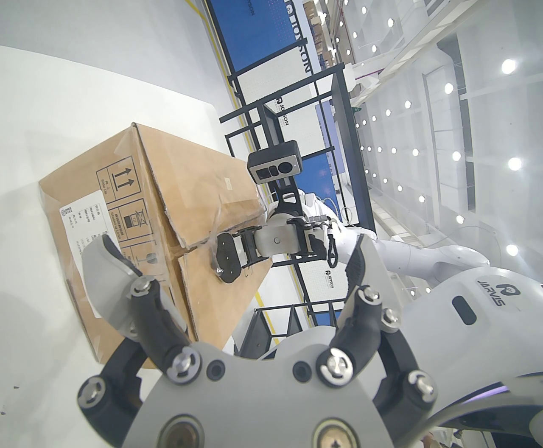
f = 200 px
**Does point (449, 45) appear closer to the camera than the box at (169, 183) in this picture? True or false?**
false

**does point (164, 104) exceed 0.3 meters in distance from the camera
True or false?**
true

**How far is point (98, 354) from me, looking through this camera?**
0.24 meters

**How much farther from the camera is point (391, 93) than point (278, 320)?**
2.18 meters

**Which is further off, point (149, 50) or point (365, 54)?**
point (365, 54)

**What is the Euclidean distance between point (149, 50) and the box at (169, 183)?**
1.90 meters

